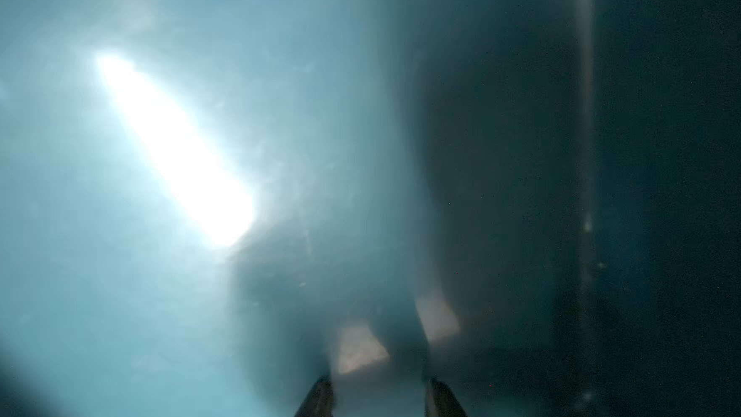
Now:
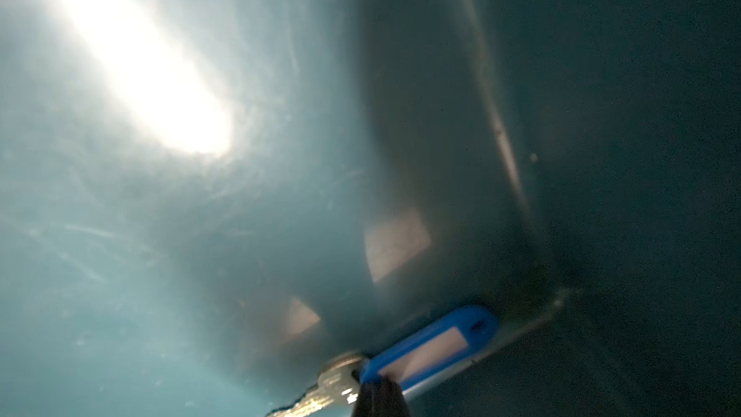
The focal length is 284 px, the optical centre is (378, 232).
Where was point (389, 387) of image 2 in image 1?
moved
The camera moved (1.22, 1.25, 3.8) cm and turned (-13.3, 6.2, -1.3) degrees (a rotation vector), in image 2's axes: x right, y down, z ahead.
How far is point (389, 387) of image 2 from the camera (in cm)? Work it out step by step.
Match in image 1: it moved, so can't triangulate
Depth by eye: about 8.9 cm
